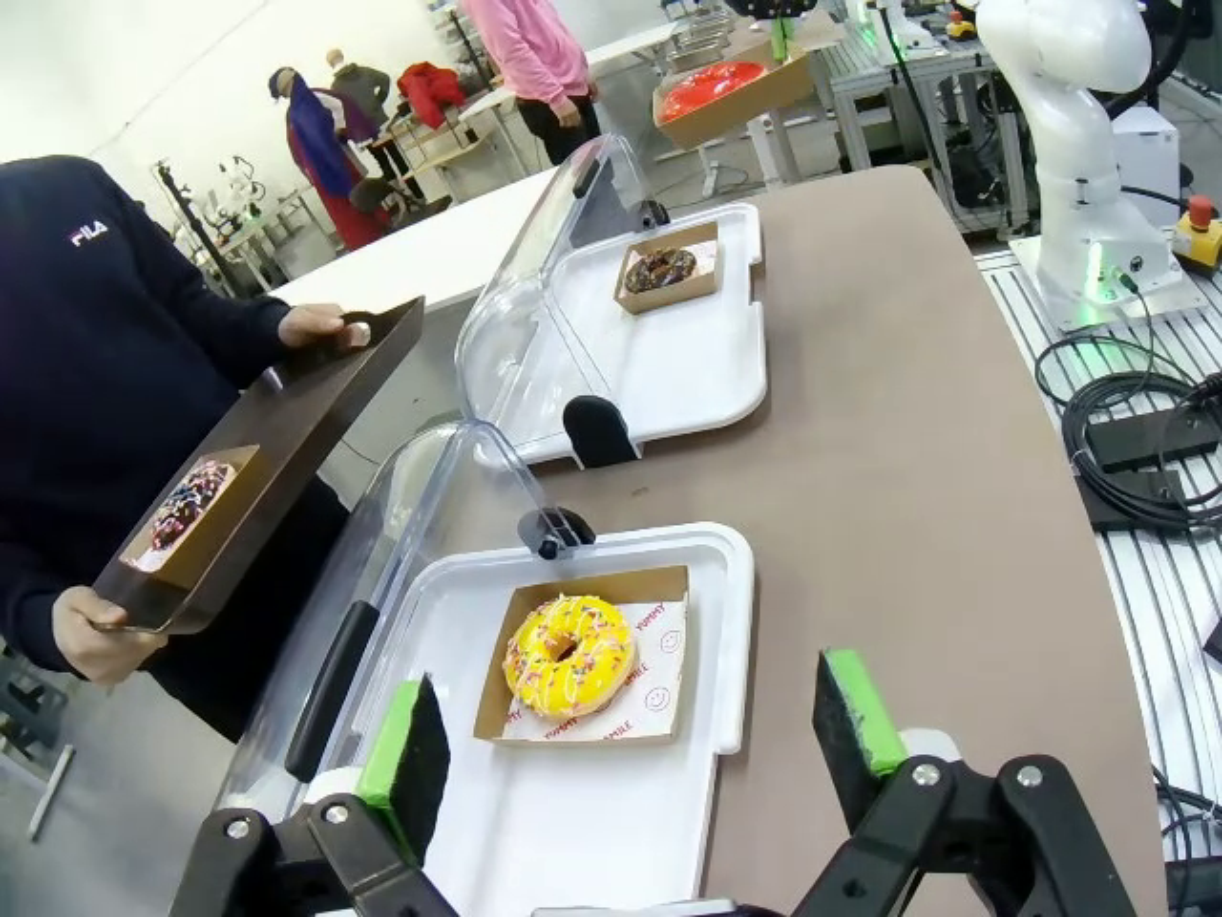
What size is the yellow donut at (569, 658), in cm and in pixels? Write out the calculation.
Physical size ≈ 9.0 cm
Edges: (535, 709), (606, 602)
Size in the image = √((606 − 535)² + (709 − 602)²) = 128 px
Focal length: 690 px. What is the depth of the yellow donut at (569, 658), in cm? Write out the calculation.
Distance = focal length × physical size ÷ size in the image = 690 × 9.0 ÷ 128 = 48.5 cm
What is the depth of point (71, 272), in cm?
49.6
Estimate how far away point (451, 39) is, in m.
3.443
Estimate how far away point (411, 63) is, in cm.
350.3
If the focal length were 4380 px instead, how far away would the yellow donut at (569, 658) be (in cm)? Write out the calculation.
Distance = focal length × physical size ÷ size in the image = 4380 × 9.0 ÷ 128 = 308.0 cm
